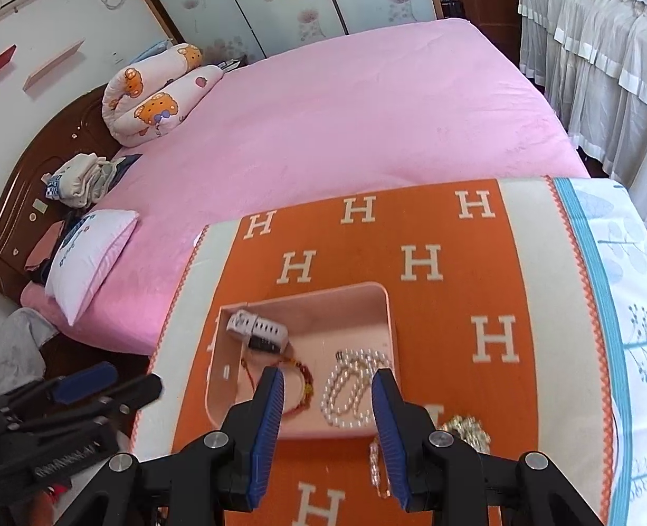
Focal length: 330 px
- How much more distant than the surface at x=220, y=281 is the surface at x=488, y=151 in cm?
- Close to 16.3cm.
- Along the viewing direction, how far away is the surface at x=226, y=119 in cm?
- The surface at x=226, y=119 sits about 132.4cm away.
- How far away does the surface at x=402, y=440 sit from the point where this was shot in cm?
- 7.6cm from the camera.
- How far does the camera sit from the surface at x=123, y=106 in cm?
- The surface at x=123, y=106 sits about 154.2cm away.
- How far does the surface at x=557, y=442 lie from the point of view of this shot in cm?
- Looks like 20.4cm.
- What is the Euclidean distance between the surface at x=488, y=151 and the surface at x=123, y=106 in cm?
- I'd say 195.8cm.
- How far off is the surface at x=492, y=489 from whoever took this picture in cm?
- Estimated at 5.9cm.
